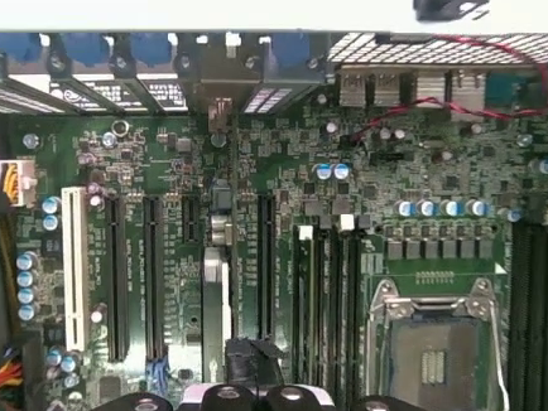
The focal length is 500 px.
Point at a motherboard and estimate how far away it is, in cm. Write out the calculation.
Pixel: (336, 232)
Endpoints: (18, 256), (511, 263)
Size in the image = sqrt((511 - 18)^2 + (263 - 256)^2) = 493 px
Physical size ≈ 27.2 cm
Depth = focal length * physical size / size in the image = 500 * 27.2 / 493 = 27.6 cm
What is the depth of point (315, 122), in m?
0.270
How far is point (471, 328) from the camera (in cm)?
28.0
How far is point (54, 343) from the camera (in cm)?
26.9
